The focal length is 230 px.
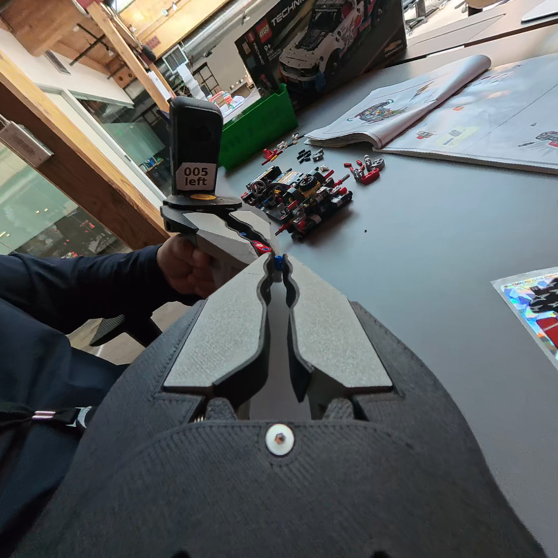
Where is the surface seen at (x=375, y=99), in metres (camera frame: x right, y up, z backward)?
(0.202, 0.375, -0.490)

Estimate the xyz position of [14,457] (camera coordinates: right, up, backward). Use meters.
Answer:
(-0.235, -0.159, -0.208)

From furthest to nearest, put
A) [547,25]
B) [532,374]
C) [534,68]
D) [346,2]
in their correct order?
1. [346,2]
2. [547,25]
3. [534,68]
4. [532,374]

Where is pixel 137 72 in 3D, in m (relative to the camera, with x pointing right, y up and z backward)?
(-2.490, 3.629, -4.114)

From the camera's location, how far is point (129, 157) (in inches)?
184.18

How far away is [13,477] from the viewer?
0.199 meters

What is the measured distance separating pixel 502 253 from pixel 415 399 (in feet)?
0.528

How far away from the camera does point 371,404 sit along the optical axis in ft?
0.199

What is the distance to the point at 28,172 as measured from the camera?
10.855 feet

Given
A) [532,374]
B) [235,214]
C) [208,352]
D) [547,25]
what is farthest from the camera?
[547,25]

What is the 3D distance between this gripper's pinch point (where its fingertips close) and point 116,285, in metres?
0.319

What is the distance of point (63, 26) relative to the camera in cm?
359.3

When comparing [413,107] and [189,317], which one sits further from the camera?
[413,107]

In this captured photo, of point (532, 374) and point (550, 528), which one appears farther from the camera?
point (532, 374)

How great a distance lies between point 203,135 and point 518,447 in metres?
0.295

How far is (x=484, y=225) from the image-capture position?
0.181 meters

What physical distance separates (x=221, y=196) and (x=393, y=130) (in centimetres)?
27.0

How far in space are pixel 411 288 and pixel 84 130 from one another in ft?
18.596

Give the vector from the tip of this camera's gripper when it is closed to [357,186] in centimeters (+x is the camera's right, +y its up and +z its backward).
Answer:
(10.6, 11.1, -16.2)

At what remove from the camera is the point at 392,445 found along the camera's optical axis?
4.9 centimetres

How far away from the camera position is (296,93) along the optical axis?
32.04 inches

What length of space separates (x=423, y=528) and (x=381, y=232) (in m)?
0.227

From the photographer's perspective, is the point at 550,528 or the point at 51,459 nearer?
the point at 550,528

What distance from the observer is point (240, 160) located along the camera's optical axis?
756 millimetres

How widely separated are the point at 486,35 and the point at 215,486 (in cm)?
74.9

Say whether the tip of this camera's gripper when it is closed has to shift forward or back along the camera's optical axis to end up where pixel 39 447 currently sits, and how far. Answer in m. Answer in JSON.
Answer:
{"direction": "forward", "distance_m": 0.067}

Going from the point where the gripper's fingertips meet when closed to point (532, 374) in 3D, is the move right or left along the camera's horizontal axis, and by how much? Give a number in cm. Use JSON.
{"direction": "right", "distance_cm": 12.5}
